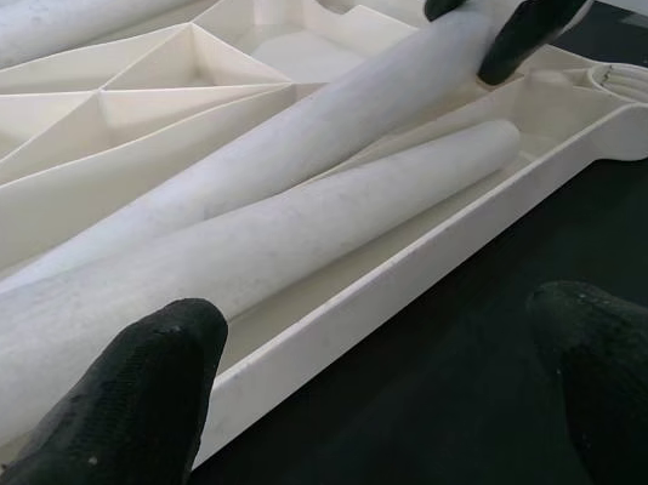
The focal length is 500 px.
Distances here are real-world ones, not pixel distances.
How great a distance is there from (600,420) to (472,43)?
207 millimetres

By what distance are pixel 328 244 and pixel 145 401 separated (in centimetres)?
12.1

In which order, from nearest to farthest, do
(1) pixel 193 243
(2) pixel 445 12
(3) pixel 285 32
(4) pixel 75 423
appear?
1. (4) pixel 75 423
2. (1) pixel 193 243
3. (2) pixel 445 12
4. (3) pixel 285 32

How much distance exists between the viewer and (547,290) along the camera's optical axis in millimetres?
92

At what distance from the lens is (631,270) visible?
224 mm

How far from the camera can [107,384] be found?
67 mm

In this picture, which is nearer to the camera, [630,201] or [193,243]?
[193,243]

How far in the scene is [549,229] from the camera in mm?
241

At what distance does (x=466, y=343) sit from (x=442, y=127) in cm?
10.7

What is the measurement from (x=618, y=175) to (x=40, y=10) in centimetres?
32.6

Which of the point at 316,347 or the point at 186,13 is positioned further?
the point at 186,13

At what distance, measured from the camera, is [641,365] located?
2.58 inches

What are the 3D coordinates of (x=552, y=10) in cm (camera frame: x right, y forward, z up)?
(10.2, 21.9, 10.4)

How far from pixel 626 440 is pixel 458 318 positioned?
13.9 centimetres

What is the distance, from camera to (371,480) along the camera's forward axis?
0.160 meters

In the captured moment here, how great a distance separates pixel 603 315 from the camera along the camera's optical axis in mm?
76

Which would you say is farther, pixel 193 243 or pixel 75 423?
pixel 193 243

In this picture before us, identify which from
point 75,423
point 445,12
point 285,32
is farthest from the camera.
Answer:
point 285,32

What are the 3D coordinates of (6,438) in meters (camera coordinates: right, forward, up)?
(-0.082, 0.128, -0.051)

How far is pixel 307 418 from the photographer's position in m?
0.173

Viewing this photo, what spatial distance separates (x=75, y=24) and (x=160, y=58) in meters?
0.047

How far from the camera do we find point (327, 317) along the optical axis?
6.12 inches

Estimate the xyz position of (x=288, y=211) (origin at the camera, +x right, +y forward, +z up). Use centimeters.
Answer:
(-1.3, 17.7, 1.1)
